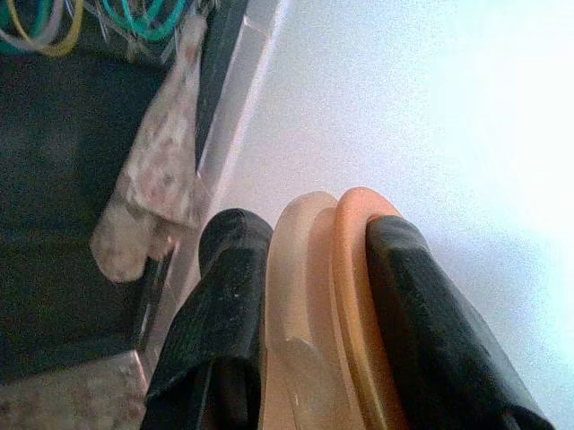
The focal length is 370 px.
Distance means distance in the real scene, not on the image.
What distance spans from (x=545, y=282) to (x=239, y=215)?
281 mm

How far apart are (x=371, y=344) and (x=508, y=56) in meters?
0.316

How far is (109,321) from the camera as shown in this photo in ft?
2.945

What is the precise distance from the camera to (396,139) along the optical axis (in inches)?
14.68

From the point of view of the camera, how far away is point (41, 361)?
871 millimetres

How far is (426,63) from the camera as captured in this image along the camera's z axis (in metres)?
0.344

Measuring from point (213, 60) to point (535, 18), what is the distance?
44.3cm

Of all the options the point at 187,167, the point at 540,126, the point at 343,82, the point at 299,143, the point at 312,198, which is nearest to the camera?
the point at 312,198

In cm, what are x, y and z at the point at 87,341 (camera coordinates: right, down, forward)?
(-51.0, 31.9, 90.5)

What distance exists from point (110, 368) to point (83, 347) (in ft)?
0.380

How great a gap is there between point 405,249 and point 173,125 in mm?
560

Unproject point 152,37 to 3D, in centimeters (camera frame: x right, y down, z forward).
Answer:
(-19.4, -24.7, 50.4)

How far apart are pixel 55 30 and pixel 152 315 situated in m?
0.691

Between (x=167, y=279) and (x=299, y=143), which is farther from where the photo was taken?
(x=167, y=279)

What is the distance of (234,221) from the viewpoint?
0.087 metres

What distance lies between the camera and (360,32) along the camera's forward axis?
0.401 metres

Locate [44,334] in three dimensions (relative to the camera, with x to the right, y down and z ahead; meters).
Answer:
(-0.560, 0.273, 0.819)

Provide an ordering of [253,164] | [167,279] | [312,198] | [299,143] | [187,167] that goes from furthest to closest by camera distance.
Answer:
[167,279] > [187,167] > [253,164] > [299,143] > [312,198]

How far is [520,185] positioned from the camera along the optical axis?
0.940 ft

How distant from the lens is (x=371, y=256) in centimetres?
7.2

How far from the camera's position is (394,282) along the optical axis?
2.49 inches

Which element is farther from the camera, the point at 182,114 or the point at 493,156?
the point at 182,114

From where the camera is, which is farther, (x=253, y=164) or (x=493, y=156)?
(x=253, y=164)
